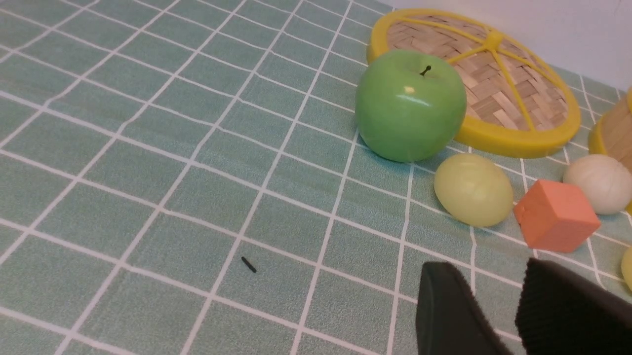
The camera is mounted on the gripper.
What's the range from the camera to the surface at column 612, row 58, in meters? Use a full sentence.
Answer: The surface at column 612, row 58 sits 0.52 m from the camera.
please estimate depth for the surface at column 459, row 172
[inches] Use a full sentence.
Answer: From the lens, the surface at column 459, row 172 is about 12 in away.
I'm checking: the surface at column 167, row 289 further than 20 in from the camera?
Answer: no
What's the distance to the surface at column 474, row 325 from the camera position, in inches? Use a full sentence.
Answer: The surface at column 474, row 325 sits 3 in from the camera.
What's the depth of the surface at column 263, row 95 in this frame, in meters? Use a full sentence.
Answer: From where the picture was taken, the surface at column 263, row 95 is about 0.34 m away.
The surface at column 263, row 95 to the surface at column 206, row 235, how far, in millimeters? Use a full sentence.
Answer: The distance of the surface at column 263, row 95 from the surface at column 206, row 235 is about 141 mm.
